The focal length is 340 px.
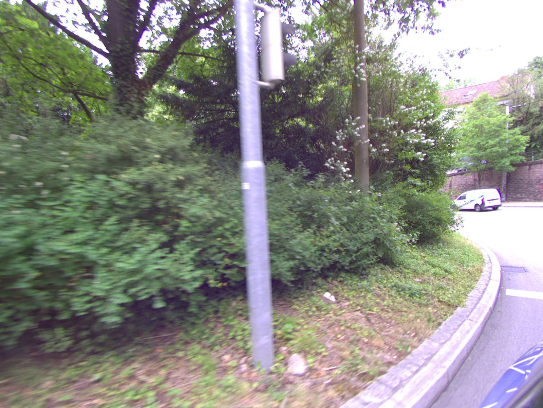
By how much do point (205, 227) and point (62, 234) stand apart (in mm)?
1329

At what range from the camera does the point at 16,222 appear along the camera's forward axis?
8.95 feet

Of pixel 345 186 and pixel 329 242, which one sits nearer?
pixel 329 242

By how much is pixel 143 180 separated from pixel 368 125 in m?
6.21

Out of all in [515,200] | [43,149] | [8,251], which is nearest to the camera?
[8,251]

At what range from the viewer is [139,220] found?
3.10 m

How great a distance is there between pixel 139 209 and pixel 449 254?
727 cm

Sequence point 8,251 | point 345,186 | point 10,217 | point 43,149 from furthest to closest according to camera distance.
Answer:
point 345,186 → point 43,149 → point 10,217 → point 8,251

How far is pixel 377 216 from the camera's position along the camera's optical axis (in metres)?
6.75

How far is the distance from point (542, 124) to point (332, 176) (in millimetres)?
43109

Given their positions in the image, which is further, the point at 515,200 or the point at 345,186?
the point at 515,200

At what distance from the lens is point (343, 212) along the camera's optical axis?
5.19 metres

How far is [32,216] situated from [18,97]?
1.17 m

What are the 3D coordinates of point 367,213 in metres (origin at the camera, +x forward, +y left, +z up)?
(5.83, -1.61, -0.16)

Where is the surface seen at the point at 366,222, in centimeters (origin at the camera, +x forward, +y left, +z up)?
(567, -155, -28)

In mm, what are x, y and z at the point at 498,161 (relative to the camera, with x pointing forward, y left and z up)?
(36807, -23721, 4288)

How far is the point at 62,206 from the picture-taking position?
3048mm

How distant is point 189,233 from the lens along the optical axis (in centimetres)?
316

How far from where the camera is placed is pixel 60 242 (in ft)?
8.10

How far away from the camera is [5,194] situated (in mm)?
2818

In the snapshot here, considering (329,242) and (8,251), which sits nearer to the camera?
(8,251)

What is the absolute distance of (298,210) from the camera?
496 cm

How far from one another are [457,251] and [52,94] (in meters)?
8.85
